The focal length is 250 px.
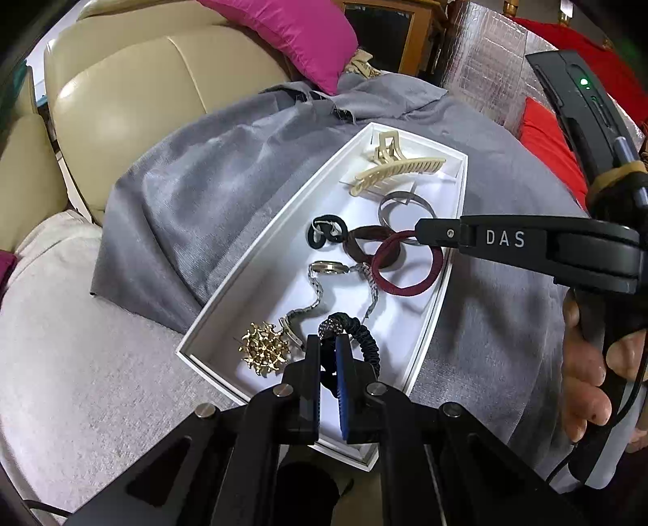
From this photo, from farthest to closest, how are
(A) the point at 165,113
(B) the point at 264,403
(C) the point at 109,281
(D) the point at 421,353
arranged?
(A) the point at 165,113 > (C) the point at 109,281 > (D) the point at 421,353 > (B) the point at 264,403

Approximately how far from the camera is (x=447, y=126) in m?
0.494

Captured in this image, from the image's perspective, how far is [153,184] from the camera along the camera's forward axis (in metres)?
0.254

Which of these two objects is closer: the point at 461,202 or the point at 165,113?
the point at 461,202

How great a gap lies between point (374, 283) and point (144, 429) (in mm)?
210

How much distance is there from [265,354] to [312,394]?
9.8cm

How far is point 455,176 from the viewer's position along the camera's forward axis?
0.909 feet

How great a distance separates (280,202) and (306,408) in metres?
0.214

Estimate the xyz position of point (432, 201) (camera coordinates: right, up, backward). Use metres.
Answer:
(0.123, 0.086, -0.253)

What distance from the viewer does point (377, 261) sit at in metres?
0.178

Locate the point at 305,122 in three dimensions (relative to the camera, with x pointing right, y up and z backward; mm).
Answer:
(-28, 252, -347)

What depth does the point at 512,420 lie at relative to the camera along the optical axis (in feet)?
0.446

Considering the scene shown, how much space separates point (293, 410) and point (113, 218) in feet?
0.965

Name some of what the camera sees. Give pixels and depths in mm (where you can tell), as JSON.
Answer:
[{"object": "gold spiky brooch", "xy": [265, 352], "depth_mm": 166}, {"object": "brown hair tie", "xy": [361, 247]}, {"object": "silver metal-link wristwatch", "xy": [324, 270], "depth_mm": 188}, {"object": "small black elastic", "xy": [324, 233], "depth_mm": 209}, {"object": "long white rectangular tray", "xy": [227, 300], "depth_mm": 167}]

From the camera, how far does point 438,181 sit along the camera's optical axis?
0.898ft

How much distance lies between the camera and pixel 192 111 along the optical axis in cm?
29.0

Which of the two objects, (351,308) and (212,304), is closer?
(212,304)

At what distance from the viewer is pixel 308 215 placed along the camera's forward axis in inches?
8.92
